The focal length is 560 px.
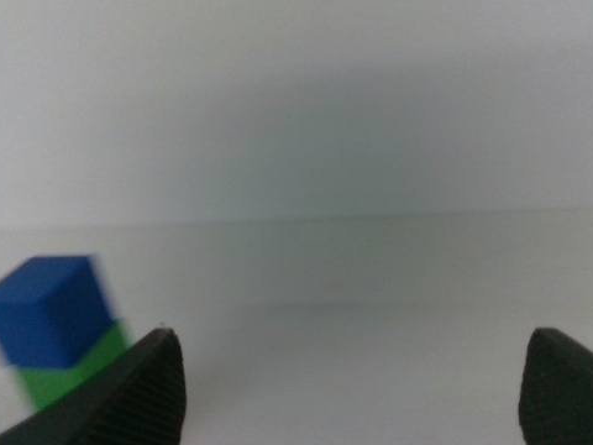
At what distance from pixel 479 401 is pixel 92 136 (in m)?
0.54

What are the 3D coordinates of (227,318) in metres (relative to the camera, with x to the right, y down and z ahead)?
(-0.061, 0.085, 0.502)

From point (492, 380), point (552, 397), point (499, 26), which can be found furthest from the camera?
point (499, 26)

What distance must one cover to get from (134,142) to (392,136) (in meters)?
0.31

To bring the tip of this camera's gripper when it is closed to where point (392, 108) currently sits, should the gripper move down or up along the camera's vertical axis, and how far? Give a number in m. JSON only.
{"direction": "up", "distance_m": 0.155}

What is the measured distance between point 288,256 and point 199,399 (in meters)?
0.20

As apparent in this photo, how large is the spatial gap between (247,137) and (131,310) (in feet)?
0.78

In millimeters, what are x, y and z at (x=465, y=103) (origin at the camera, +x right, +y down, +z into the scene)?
(177, -125, 579)

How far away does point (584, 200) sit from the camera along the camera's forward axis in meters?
0.60

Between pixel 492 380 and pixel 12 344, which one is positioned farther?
pixel 492 380

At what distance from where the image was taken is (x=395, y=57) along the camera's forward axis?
573 millimetres

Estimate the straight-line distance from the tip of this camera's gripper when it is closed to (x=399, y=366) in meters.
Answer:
0.32

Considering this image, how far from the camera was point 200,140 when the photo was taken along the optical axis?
26.43 inches

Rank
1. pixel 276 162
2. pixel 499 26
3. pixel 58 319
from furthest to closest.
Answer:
1. pixel 276 162
2. pixel 499 26
3. pixel 58 319

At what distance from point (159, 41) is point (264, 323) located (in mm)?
336

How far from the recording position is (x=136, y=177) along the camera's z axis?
71.6 centimetres

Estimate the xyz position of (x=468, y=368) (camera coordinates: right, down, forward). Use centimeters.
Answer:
(12.7, 10.8, 40.7)

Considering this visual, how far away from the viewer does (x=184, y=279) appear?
0.58 m

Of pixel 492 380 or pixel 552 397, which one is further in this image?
pixel 492 380

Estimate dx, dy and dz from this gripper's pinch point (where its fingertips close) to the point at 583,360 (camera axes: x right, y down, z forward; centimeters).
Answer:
(3.8, -0.7, -2.1)

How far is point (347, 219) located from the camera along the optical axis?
2.098ft

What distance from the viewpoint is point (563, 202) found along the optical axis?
60.5cm

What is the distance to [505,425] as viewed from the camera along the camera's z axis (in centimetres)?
35.7

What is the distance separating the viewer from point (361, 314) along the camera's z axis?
481mm

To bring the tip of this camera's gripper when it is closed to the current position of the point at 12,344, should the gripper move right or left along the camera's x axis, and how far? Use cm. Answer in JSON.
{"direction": "left", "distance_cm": 18.0}

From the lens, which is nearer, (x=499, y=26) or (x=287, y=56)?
(x=499, y=26)

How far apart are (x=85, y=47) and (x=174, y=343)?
60.9 cm
